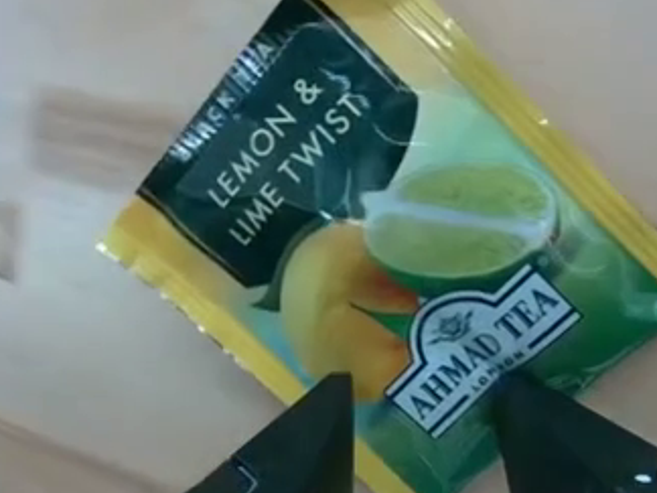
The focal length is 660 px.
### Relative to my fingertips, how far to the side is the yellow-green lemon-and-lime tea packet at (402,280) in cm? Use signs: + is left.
0.7

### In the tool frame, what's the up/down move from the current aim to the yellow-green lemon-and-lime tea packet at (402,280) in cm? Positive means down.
-2.2

